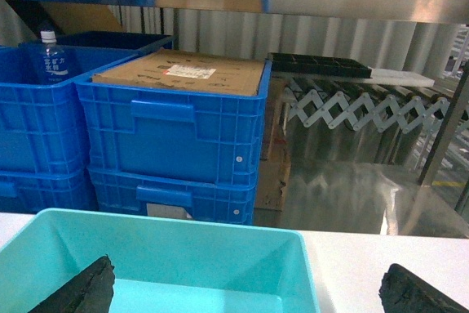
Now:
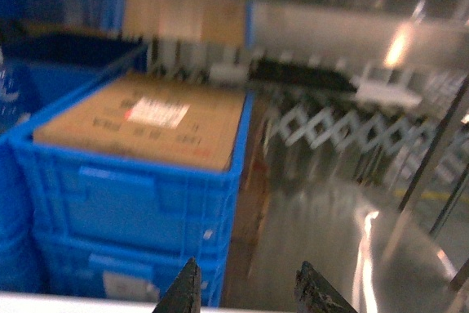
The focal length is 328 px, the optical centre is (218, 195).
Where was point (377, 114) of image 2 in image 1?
[391, 93]
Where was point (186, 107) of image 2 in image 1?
[213, 69]
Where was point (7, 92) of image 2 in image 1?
[59, 68]
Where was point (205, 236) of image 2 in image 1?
[237, 160]
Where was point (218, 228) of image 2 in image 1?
[248, 152]
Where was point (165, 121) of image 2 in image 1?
[197, 76]
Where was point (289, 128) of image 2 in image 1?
[307, 112]
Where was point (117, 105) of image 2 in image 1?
[154, 67]
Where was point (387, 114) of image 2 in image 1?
[400, 94]
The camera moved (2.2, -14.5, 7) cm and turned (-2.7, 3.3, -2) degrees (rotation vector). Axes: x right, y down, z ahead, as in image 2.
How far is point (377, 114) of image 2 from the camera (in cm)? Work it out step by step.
Same point in image 1: (391, 93)
Lens distortion: small
With the camera's turn undone = (391, 93) rotated by (2.7, -3.3, 2) degrees = (374, 85)
Parallax in y = 85 − 114 = -29 px
Pixels from centre = 85 − 195 = -110 px
Depth = (focal length × move down − pixels from centre × move ahead) / parallax = (328 × (-14.5) − (-110) × 7) / (-29) = (-4756 − (-770)) / (-29) = -3986 / (-29) = 137.4 cm
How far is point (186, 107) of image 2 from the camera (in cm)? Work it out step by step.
Same point in image 1: (213, 69)
Lens distortion: small
With the camera's turn undone = (213, 69) rotated by (2.7, -3.3, 2) degrees = (199, 50)
Parallax in y = 50 − 107 = -57 px
Pixels from centre = 50 − 195 = -145 px
Depth = (focal length × move down − pixels from centre × move ahead) / parallax = (328 × (-14.5) − (-145) × 7) / (-57) = (-4756 − (-1015)) / (-57) = -3741 / (-57) = 65.6 cm
